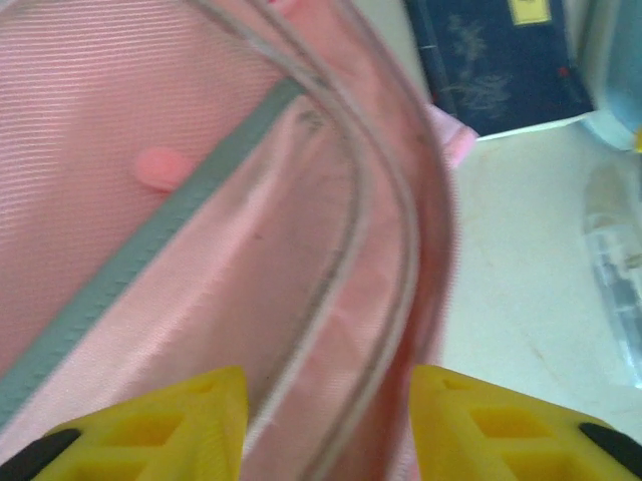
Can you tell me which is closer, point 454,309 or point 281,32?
point 281,32

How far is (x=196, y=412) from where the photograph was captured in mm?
69

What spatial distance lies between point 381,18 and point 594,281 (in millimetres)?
257

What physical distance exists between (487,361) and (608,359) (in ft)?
0.401

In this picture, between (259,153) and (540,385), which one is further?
(540,385)

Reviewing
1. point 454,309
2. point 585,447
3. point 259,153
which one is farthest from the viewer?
point 454,309

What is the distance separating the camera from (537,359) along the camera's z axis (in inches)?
11.00

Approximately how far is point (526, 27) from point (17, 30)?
12.46 inches

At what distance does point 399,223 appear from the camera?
0.173 metres

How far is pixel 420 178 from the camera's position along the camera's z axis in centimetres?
18.3

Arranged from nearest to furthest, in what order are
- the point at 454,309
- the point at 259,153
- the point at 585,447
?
the point at 585,447, the point at 259,153, the point at 454,309

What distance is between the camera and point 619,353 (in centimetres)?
31.1

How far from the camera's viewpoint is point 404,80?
7.35 inches

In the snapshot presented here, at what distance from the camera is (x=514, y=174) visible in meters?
0.291

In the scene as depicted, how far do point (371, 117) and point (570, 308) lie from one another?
0.227 m

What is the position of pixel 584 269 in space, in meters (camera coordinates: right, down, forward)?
(0.206, 0.023, 0.307)

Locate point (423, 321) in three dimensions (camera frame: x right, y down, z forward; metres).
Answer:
(0.043, 0.034, 0.166)

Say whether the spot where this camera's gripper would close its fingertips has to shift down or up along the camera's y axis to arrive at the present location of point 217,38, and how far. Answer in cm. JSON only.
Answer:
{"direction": "up", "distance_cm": 12.0}

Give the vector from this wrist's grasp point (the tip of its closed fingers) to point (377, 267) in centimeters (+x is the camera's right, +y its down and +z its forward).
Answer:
(2.2, -2.3, 7.4)

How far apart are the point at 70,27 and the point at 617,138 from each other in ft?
1.230

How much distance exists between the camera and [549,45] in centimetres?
30.1

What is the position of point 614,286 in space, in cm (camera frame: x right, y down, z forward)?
(22.9, 3.6, 30.6)

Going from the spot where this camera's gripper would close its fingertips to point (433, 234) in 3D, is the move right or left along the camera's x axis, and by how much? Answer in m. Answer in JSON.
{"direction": "right", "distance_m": 0.048}

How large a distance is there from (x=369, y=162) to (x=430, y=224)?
0.039 meters

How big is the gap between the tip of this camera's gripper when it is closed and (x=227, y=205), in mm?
87

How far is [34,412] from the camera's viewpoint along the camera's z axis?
125 millimetres

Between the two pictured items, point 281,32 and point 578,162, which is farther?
point 578,162
